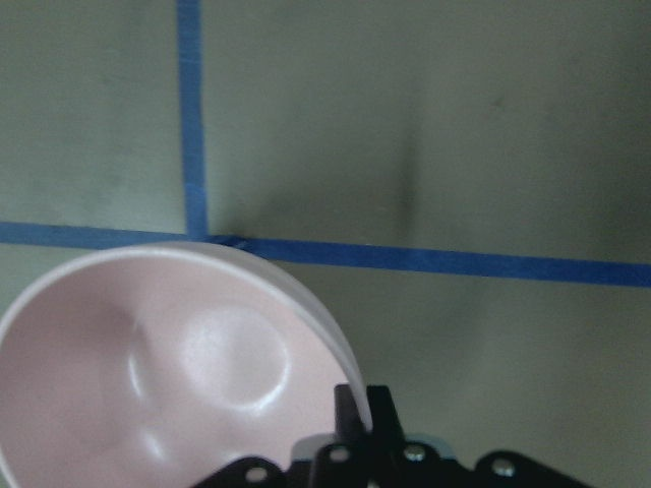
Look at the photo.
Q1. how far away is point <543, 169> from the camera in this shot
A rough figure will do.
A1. About 7 in.

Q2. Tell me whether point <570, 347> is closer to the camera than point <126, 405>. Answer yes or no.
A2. no

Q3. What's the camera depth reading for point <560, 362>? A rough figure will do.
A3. About 8 in from the camera.

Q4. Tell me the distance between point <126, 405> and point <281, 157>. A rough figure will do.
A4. About 4 in apart.

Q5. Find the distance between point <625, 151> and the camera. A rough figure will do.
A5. Close to 7 in.

